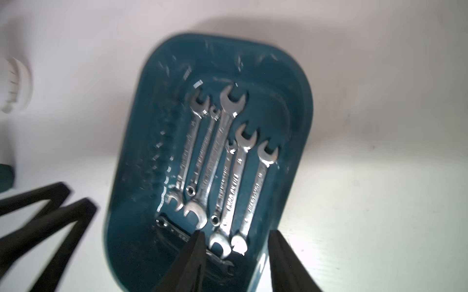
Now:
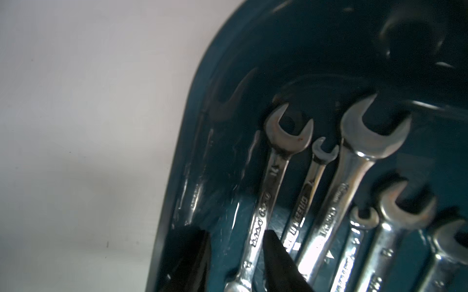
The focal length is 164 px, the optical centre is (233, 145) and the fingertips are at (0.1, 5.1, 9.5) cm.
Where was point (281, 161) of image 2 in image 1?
[196, 117]
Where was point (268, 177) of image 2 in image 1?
[190, 126]
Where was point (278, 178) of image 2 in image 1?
[195, 126]
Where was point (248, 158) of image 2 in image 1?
[181, 117]
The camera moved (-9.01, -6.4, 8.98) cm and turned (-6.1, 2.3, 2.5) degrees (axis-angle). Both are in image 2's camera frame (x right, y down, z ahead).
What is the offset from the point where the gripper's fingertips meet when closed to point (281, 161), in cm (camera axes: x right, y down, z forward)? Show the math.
In image 1: (196, 117)
Lens distortion: small
Without the rotation = (196, 117) rotated by (6.1, -2.3, -2.5) degrees = (186, 100)
Shift in x = 186 - 281 = -95 px
Pixels from centre = 186 - 233 = -47 px
Depth = (focal length * move right - pixels from centre * move ahead) / shift = (164 * (-9.01) - (-47) * 8.98) / (-95) = (-1477.64 - (-422.06)) / (-95) = -1055.58 / (-95) = 11.1 cm
Right of the camera = (x - centre x) * depth / focal length = (281 - 233) * 11.1 / 164 = 3.2 cm
Down from the camera = (y - centre y) * depth / focal length = (161 - 145) * 11.1 / 164 = 1.1 cm
From the fingertips = (right, down, depth) - fingertips = (3.2, 1.1, 11.1) - (0.1, 5.1, 9.5) = (3.1, -4.0, 1.6) cm
Would closing now pinch that exact spot? no
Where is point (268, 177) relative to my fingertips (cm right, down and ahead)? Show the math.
In image 1: (190, 126)
Lens distortion: small
Without the rotation = (190, 126) rotated by (6.1, -2.3, -2.5) degrees = (181, 110)
Shift in x = 181 - 268 = -87 px
Pixels from centre = 181 - 233 = -52 px
Depth = (focal length * move right - pixels from centre * move ahead) / shift = (164 * (-9.01) - (-52) * 8.98) / (-87) = (-1477.64 - (-466.96)) / (-87) = -1010.68 / (-87) = 11.6 cm
Right of the camera ~ 2.5 cm
Down from the camera ~ 2.1 cm
From the fingertips = (right, down, depth) - fingertips = (2.5, 2.1, 11.6) - (0.1, 5.1, 9.5) = (2.4, -3.0, 2.1) cm
Would closing now pinch that exact spot? no
